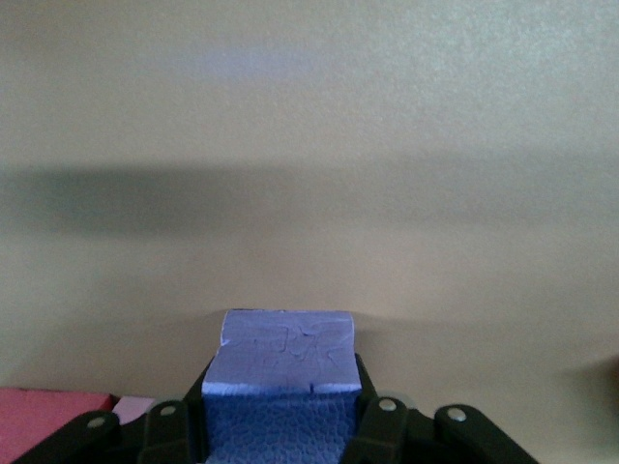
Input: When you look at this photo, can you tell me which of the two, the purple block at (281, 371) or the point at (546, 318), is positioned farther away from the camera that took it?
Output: The more distant is the point at (546, 318).
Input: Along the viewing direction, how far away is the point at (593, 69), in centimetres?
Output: That's 14.1 cm.
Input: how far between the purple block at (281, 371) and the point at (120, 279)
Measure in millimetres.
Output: roughly 97 mm
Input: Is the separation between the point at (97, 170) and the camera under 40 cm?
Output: yes
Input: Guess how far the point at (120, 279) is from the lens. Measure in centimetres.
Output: Close to 17.3 cm.
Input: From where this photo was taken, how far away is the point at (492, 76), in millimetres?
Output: The depth is 143 mm.
